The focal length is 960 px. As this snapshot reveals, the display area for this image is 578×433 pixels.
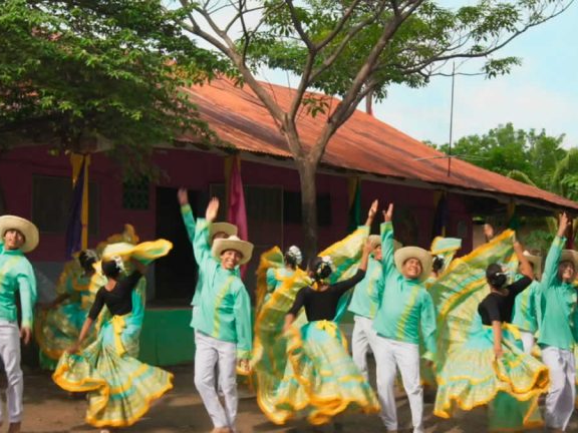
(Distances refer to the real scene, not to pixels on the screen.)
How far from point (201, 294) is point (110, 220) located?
6703mm

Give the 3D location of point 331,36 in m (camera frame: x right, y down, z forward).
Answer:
(0.57, -2.41, 12.78)

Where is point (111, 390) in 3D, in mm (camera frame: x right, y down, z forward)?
(-1443, 1418, 7781)

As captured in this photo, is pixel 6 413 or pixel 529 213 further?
pixel 529 213

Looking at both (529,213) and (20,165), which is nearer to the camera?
(20,165)

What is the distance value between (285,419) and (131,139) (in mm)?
3636

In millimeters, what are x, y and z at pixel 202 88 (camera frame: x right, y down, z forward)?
(-1623, -2392, 17859)

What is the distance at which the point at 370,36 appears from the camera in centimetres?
1479

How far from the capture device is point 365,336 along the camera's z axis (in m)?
9.16

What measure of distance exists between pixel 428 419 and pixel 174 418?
7.98ft

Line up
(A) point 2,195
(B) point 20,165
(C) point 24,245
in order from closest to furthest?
1. (C) point 24,245
2. (A) point 2,195
3. (B) point 20,165

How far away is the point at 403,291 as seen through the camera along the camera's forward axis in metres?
7.99

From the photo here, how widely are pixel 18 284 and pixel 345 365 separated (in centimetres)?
268

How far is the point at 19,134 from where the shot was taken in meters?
10.5

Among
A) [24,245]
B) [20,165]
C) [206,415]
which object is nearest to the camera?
[24,245]

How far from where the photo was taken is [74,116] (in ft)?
32.7

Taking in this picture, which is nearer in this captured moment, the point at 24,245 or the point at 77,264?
the point at 24,245

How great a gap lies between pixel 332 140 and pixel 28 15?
9.69 meters

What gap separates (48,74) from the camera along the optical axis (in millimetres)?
9305

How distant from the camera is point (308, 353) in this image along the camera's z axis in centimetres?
790

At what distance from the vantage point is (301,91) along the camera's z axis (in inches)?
522

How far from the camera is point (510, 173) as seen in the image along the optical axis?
28203 mm

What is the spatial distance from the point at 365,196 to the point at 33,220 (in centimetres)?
784
